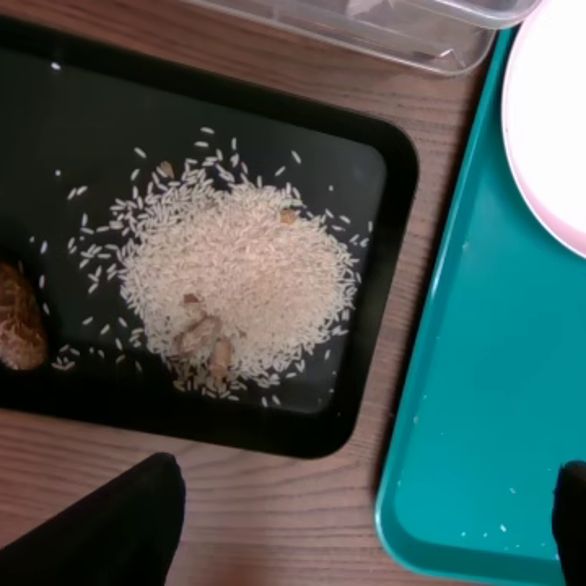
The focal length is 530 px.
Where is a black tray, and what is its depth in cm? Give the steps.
Position in the image: (17, 119)
Opposite edges: (92, 421), (153, 61)
Span in the image = √((153 − 92)² + (421 − 61)²) = 365 px
Actual span ≈ 19.9 cm
Depth = focal length × actual span / span in the image = 530 × 19.9 / 365 = 28.9 cm
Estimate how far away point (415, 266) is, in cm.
32.0
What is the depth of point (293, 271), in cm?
30.5
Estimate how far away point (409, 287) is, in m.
0.32
